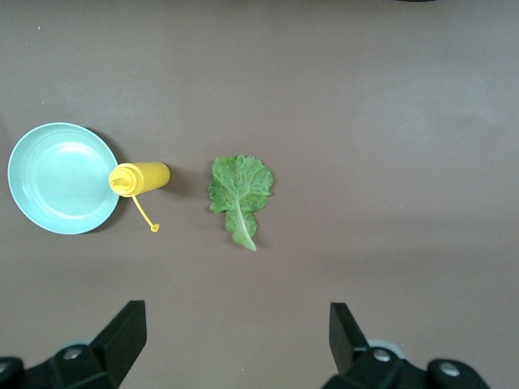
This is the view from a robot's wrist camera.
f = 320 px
the yellow squeeze bottle at (x=130, y=180) left-right offset relative to the gripper ... 16.4 centimetres left
the yellow squeeze bottle at (x=130, y=180) depth from viewpoint ... 42.4 centimetres
approach-axis distance from fingertips to the lettuce leaf at (x=242, y=181) ... 40.3 centimetres
